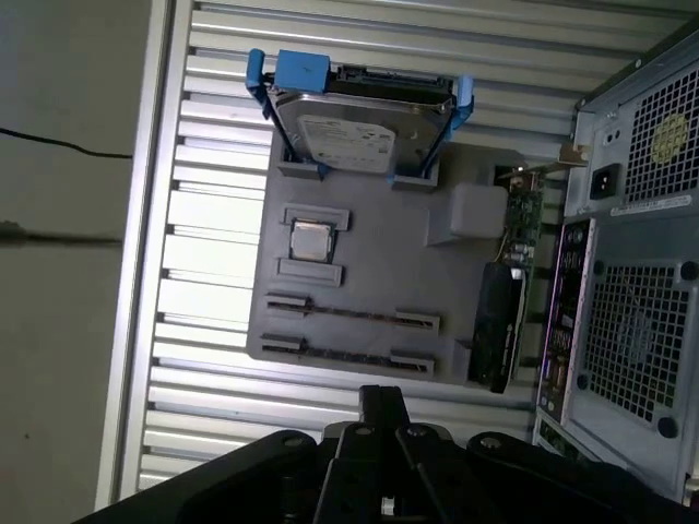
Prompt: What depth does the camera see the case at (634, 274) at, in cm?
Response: About 26.5 centimeters.

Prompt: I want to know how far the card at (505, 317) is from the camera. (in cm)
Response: About 29.8 centimeters.

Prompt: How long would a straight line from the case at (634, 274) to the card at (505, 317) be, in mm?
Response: About 82 millimeters.

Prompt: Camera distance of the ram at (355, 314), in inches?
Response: About 14.5 inches.

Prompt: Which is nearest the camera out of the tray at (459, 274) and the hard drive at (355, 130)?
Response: The hard drive.

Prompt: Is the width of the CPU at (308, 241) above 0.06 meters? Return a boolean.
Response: False

